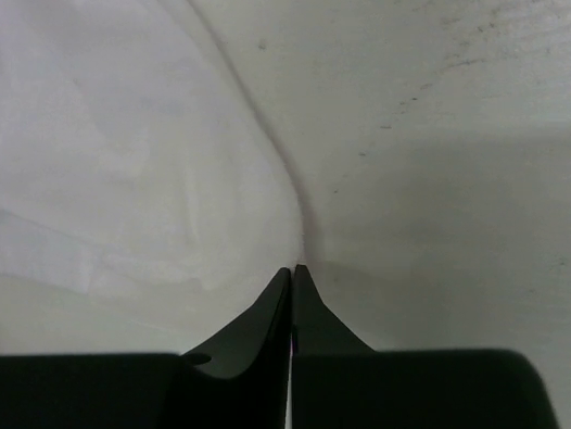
Relative to the spot at pixel column 402, row 88, the spot at pixel column 231, row 33 is further back by three centimetres.
Relative to the spot at pixel column 502, row 210, the spot at pixel column 164, row 124 is further back by seven centimetres.
Relative to the spot at pixel column 289, row 21, the spot at pixel column 179, row 21 is further back by three centimetres.
